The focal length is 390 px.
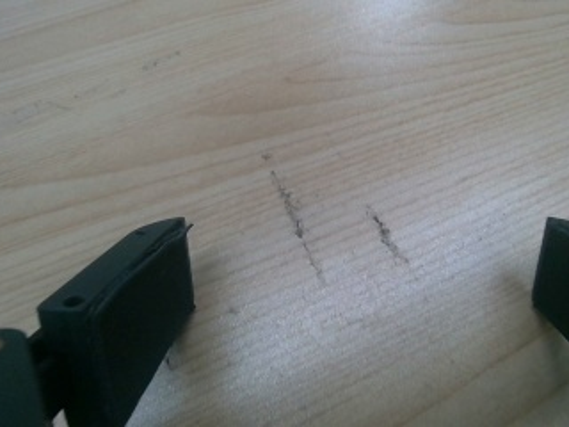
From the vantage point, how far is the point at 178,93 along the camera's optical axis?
0.13 meters

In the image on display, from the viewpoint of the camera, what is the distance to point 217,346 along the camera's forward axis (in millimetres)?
96

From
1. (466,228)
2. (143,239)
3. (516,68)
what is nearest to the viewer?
(143,239)

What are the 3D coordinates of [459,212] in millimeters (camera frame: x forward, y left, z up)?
(105, -50, 0)

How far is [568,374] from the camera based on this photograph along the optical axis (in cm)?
8.4

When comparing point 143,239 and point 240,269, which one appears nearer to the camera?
point 143,239

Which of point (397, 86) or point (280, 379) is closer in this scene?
point (280, 379)

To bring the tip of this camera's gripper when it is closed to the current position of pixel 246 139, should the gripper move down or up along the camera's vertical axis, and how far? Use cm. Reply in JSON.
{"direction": "up", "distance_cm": 3.1}

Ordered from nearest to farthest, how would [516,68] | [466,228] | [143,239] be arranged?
[143,239] → [466,228] → [516,68]

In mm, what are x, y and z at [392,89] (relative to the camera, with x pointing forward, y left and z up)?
(126, -36, 41)

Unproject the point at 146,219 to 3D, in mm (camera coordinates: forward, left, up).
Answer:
(114, 39, -2)

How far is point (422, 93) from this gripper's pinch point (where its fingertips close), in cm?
5.5

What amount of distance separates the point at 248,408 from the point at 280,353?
0.01m

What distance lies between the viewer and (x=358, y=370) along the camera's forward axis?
0.09 m

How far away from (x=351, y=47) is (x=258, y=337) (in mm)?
104

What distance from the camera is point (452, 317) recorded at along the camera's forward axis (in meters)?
0.09

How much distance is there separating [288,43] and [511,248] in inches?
4.00

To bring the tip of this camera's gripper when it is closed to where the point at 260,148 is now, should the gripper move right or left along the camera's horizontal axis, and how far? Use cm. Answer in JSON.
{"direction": "left", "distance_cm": 2.8}

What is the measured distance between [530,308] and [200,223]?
9.0 centimetres

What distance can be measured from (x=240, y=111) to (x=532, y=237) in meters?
0.10

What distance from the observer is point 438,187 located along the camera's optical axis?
4.29 inches

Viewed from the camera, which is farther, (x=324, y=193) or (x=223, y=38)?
(x=223, y=38)

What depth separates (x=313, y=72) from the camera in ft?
0.44

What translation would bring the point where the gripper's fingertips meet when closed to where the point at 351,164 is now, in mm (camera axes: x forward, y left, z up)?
(3, 0, 22)

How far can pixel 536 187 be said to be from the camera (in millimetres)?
106

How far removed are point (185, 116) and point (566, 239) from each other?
0.365 ft

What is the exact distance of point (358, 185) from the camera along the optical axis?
112mm
